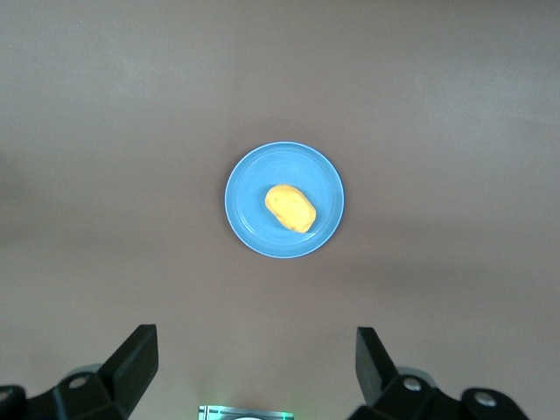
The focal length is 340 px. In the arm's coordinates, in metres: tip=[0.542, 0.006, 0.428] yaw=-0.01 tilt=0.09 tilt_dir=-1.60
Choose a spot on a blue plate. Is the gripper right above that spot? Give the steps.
Blue plate: pixel (292, 164)
Where the gripper would land: (273, 198)
Offset right in the picture: about 0.032 m
Offset up in the picture: about 0.052 m
Picture right, in the arm's axes = (cos(yaw), sin(yaw)) = (cos(-0.01), sin(-0.01)) = (1.000, -0.010)
Picture up, in the arm's axes = (-sin(yaw), cos(yaw)) = (0.010, 1.000)
Move = offset right * picture right + offset up * picture up = 0.032 * (1.000, -0.010) + 0.052 * (0.010, 1.000) = (0.033, 0.052) m
New position = tip + move = (0.542, 0.006) + (0.033, 0.052) = (0.575, 0.058) m
Distance to move = sqrt(0.033^2 + 0.052^2) = 0.062 m
Lined up (within 0.02 m)? 0.062 >= 0.02, so no
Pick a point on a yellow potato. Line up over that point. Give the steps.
Yellow potato: pixel (286, 201)
Where the gripper would land: (273, 198)
Offset right in the picture: about 0.021 m
Offset up in the picture: about -0.004 m
Picture right, in the arm's axes = (cos(yaw), sin(yaw)) = (cos(-0.01), sin(-0.01)) = (1.000, -0.010)
Picture up, in the arm's axes = (-sin(yaw), cos(yaw)) = (0.010, 1.000)
Move = offset right * picture right + offset up * picture up = 0.021 * (1.000, -0.010) + (-0.004) * (0.010, 1.000) = (0.021, -0.004) m
New position = tip + move = (0.542, 0.006) + (0.021, -0.004) = (0.563, 0.002) m
Distance to move = sqrt(0.021^2 + (-0.004)^2) = 0.021 m
Lined up already (within 0.02 m)? 0.021 >= 0.02, so no
